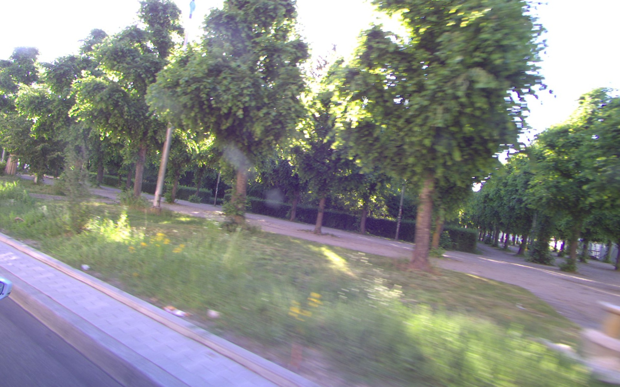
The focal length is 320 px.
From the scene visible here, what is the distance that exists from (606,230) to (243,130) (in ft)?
102

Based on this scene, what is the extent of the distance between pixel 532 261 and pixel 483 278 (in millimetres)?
17377

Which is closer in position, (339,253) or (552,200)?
(339,253)

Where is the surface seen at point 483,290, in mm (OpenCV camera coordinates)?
(3935, 1937, 7279)

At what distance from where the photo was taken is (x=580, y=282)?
12816 millimetres

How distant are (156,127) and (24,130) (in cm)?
1473

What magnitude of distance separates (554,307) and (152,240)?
914 centimetres

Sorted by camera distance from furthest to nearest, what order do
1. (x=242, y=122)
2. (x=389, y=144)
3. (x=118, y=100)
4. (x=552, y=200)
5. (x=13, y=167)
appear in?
1. (x=13, y=167)
2. (x=552, y=200)
3. (x=118, y=100)
4. (x=242, y=122)
5. (x=389, y=144)

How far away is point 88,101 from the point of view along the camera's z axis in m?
14.0

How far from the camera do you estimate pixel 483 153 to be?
8.06 meters

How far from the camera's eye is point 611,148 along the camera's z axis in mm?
11469

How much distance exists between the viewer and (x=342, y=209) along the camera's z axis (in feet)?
108

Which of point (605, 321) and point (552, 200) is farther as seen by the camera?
point (552, 200)

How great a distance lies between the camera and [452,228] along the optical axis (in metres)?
25.1

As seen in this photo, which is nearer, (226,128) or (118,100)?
(226,128)

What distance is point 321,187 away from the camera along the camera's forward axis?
683 inches

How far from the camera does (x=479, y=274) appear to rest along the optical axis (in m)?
10.9

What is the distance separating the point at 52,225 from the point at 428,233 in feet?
27.0

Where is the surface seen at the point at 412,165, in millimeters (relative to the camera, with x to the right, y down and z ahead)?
(2594, -908, 8211)

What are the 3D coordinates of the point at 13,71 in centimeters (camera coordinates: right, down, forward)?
(-2436, -1029, 2605)

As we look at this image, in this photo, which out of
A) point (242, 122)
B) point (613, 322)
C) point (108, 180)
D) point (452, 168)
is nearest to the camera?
point (613, 322)

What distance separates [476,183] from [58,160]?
2760 centimetres

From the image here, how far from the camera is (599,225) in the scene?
26.4 metres
